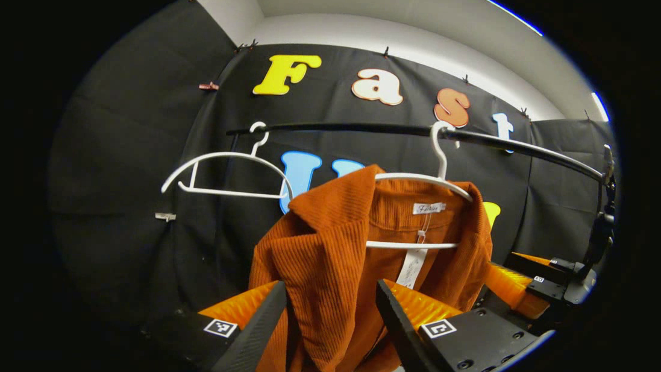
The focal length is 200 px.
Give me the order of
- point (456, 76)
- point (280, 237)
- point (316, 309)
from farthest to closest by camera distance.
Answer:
point (456, 76) > point (280, 237) > point (316, 309)

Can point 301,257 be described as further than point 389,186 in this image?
No

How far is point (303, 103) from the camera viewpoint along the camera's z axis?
772mm

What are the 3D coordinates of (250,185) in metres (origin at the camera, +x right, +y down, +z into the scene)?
(-0.340, -0.008, 0.770)

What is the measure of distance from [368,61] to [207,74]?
0.86 m

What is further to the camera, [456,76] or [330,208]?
[456,76]

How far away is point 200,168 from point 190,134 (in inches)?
8.24

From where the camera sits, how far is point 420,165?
725 millimetres

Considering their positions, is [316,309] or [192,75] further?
[192,75]

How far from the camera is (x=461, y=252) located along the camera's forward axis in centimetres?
22.7

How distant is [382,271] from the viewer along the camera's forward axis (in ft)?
0.77

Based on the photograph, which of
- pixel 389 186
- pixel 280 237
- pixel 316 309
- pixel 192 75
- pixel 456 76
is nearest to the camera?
pixel 316 309

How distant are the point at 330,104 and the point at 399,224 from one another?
28.07 inches

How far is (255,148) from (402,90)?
745 mm

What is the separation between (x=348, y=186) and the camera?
192 millimetres

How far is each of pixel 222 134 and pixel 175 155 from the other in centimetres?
25.9

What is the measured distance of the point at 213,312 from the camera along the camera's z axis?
0.246 ft

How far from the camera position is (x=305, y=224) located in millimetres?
193

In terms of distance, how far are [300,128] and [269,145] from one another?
1.515ft

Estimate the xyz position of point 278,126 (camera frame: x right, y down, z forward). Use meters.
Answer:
(-0.111, -0.147, 0.387)

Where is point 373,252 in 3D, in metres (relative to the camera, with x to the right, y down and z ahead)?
(0.056, 0.097, 0.234)

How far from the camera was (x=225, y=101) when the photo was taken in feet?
2.60

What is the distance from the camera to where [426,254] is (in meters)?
0.24
